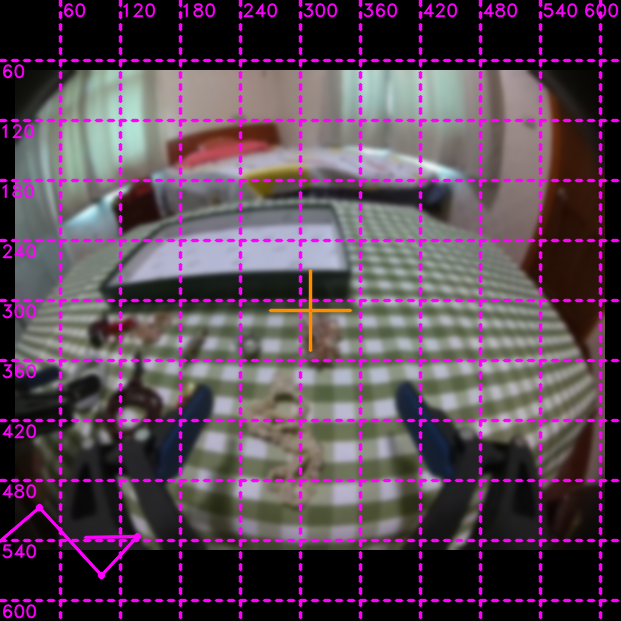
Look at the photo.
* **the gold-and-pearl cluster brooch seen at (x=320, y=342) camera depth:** 17.4 cm
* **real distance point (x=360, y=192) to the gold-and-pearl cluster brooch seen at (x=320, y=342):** 82.9 cm
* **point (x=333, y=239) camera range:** 31.9 cm
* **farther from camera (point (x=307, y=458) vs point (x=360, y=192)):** point (x=360, y=192)
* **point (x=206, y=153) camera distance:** 154.4 cm
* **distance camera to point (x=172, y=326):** 21.0 cm
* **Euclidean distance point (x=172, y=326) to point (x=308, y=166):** 65.6 cm
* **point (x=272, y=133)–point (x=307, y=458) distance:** 317.6 cm
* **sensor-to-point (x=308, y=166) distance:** 59.8 cm
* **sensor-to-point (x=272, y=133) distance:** 208.2 cm
